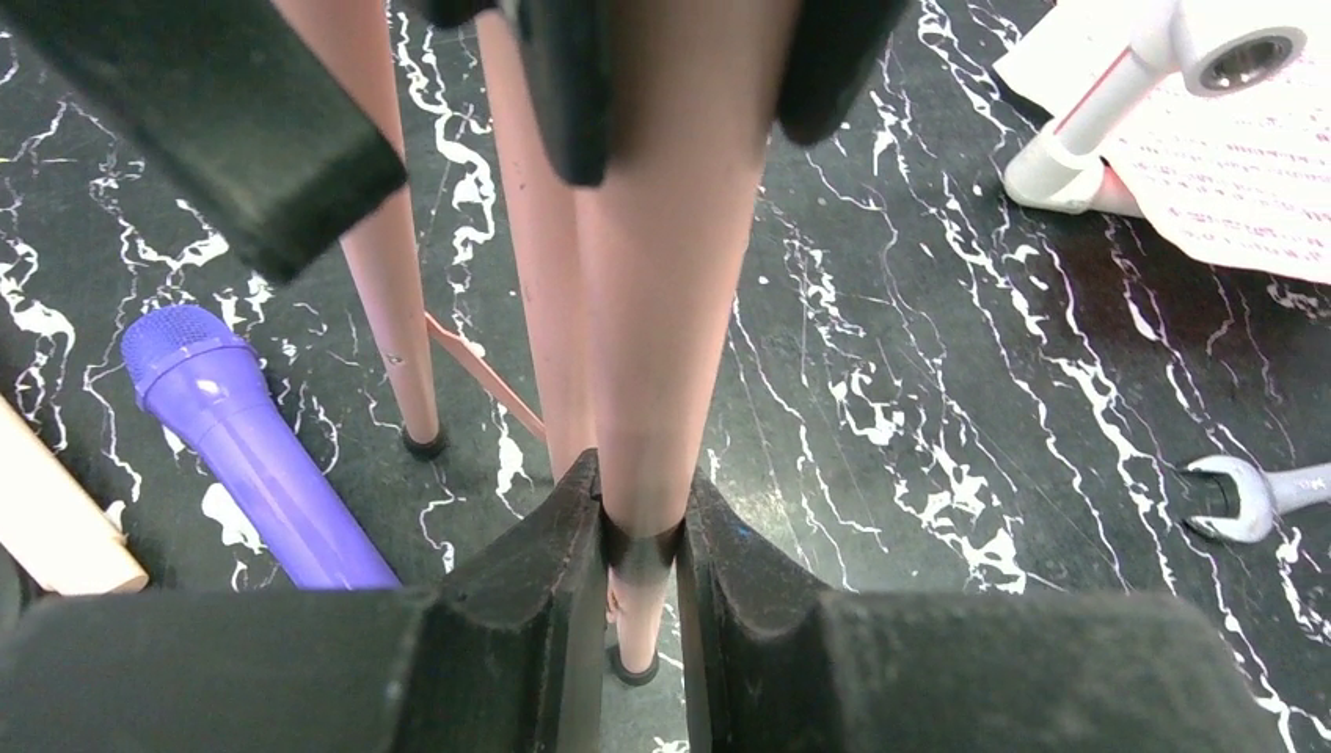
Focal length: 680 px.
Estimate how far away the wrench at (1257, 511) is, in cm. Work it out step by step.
True span ≈ 3.9 cm
Endpoints: (1257, 542), (1259, 470)
Span in the image = √((1259 - 1257)² + (542 - 470)²) = 72 px
Distance from the camera = focal length · true span / span in the image = 680 · 3.9 / 72 = 36.8 cm
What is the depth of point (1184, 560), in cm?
34.7
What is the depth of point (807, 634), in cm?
3.7
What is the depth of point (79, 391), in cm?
32.0
